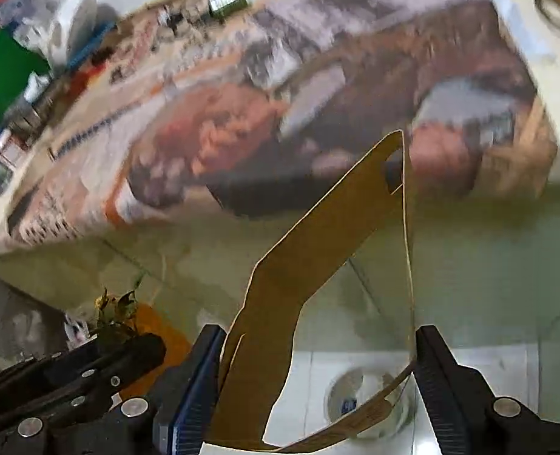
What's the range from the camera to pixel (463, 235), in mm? About 331 mm.
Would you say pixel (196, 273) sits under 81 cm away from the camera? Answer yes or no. Yes
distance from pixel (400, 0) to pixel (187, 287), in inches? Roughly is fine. Around 20 in.
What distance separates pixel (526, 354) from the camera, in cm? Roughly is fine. 72 cm, roughly.
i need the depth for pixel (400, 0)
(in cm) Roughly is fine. About 34 cm.
